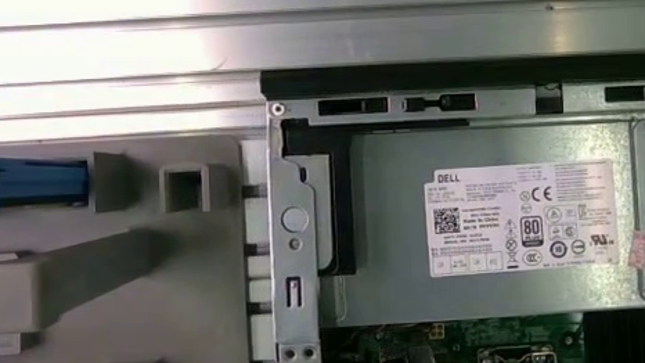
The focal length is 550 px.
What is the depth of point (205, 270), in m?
0.367
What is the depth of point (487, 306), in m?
0.218
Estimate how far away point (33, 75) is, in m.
0.374
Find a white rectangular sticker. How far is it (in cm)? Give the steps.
Pixel: (528, 215)
Edge pixels: (428, 224), (614, 211)
Size in the image = sqrt((614 - 428)^2 + (224 - 211)^2) = 186 px
True size: about 7.6 cm
Depth = focal length * true size / size in the image = 550 * 7.6 / 186 = 22.5 cm
